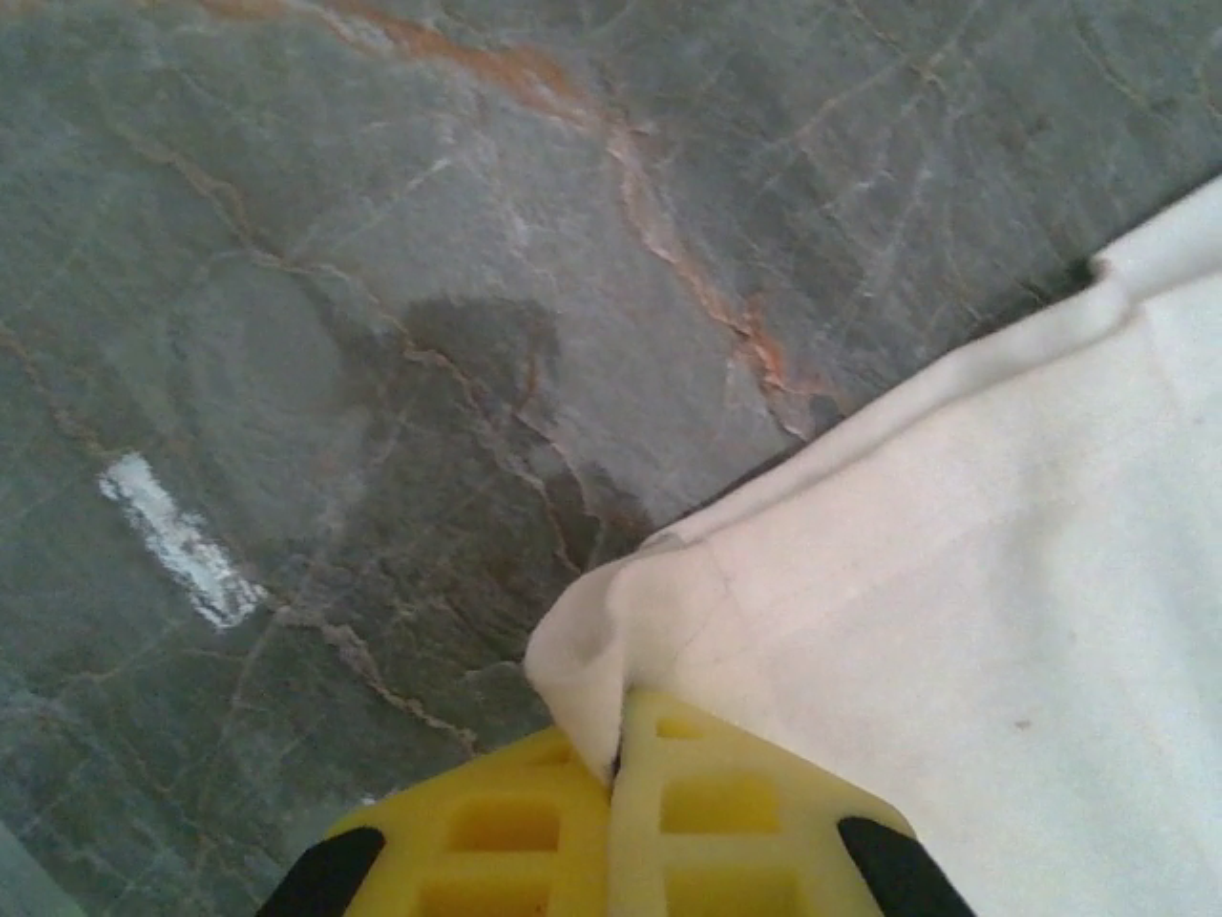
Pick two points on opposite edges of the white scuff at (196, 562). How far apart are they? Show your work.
Real size ≈ 2.7 cm
Edges: (109, 464), (245, 617)
Apparent size = √((245 − 109)² + (617 − 464)²) = 205 px
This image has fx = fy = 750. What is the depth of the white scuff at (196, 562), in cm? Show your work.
Depth = focal length × real size / apparent size = 750 × 2.7 / 205 = 9.9 cm
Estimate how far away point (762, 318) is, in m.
0.111
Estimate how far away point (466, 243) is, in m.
0.103
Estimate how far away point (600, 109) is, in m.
0.104
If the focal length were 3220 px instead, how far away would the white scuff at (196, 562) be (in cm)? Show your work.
Depth = focal length × real size / apparent size = 3220 × 2.7 / 205 = 42.4 cm
